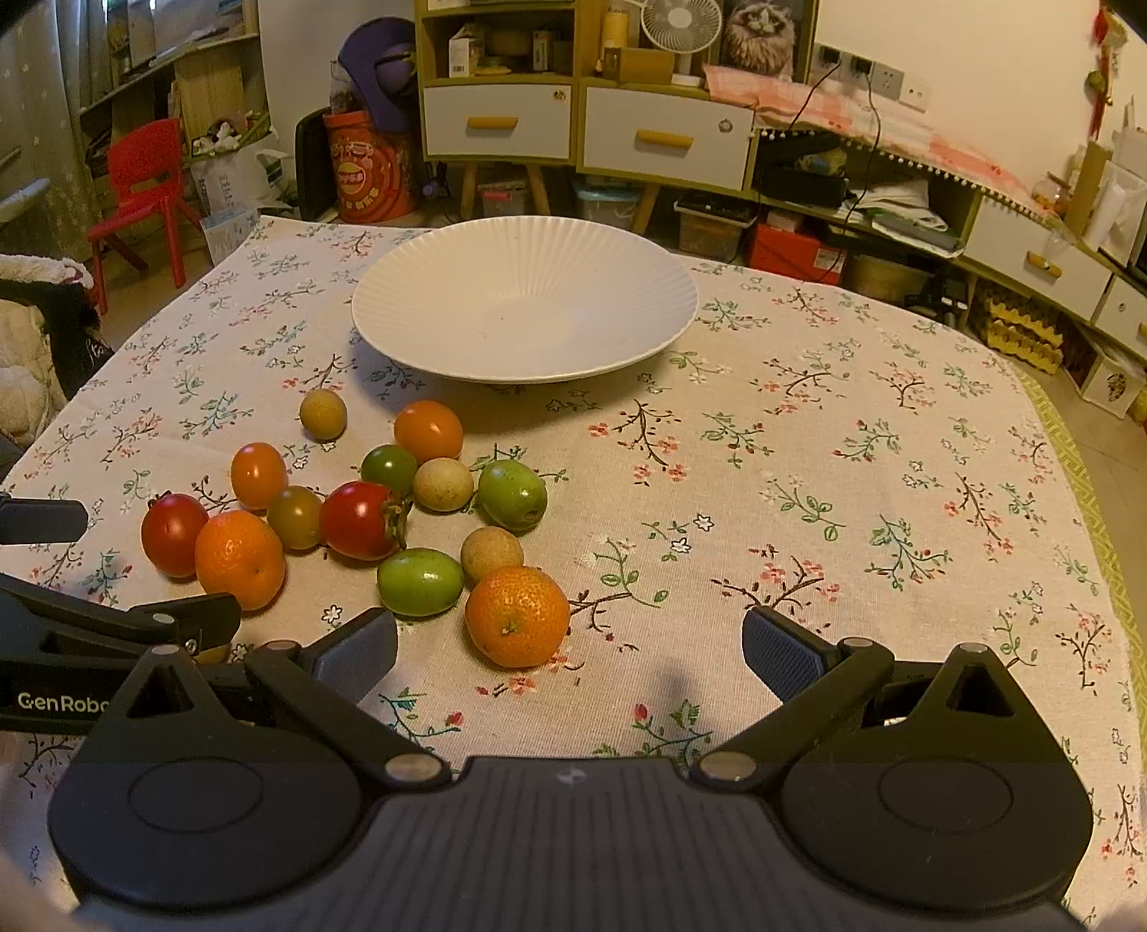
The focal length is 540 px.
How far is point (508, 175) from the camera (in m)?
1.155
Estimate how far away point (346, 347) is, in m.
0.329
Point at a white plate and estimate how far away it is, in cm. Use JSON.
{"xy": [500, 299], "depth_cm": 35.3}
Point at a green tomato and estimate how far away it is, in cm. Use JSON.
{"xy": [392, 467], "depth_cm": 23.6}
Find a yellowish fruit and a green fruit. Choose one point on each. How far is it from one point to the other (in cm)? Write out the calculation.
Yellowish fruit: pixel (492, 548), depth ≈ 20.4 cm
Green fruit: pixel (420, 583), depth ≈ 19.6 cm
Difference in the image plane ≈ 3.0 cm
Depth difference = 20.4 - 19.6 = 0.8 cm
Total distance = √(difference in the image plane² + depth difference²) = √(3.0² + 0.8²) = 3.1 cm
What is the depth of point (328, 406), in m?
0.265
